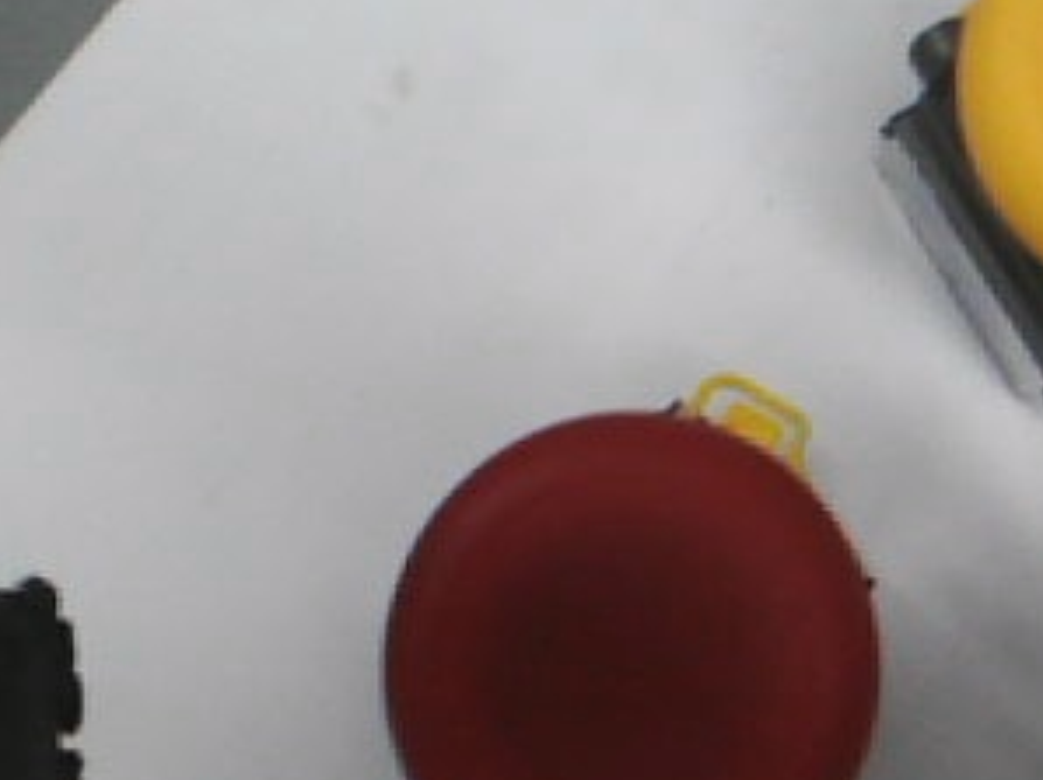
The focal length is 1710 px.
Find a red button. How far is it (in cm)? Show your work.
Pixel: (631, 631)
Endpoints: (386, 668), (876, 668)
Apparent size = 876 - 386 = 490 px
Physical size ~ 3.8 cm
Depth = focal length * physical size / apparent size = 1710 * 3.8 / 490 = 13.3 cm
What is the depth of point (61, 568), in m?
0.209
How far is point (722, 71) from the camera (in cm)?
21.1
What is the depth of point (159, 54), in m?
0.216
